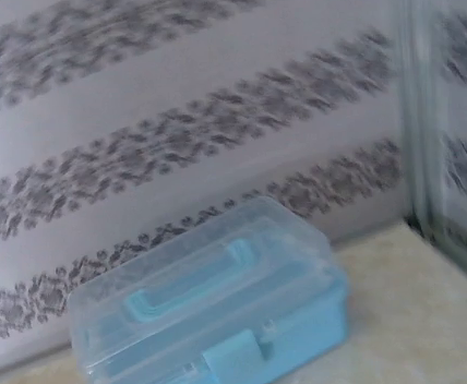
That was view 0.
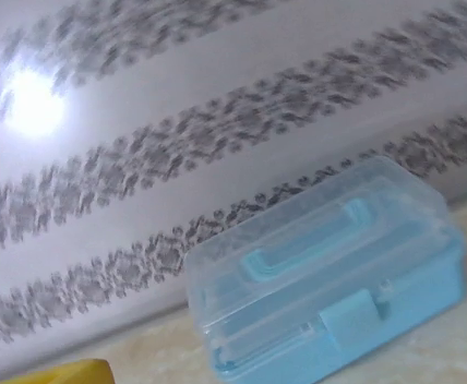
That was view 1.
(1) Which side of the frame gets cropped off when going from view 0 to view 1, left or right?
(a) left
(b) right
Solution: (b) right
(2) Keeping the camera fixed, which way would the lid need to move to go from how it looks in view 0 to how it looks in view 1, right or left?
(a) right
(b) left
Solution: (a) right
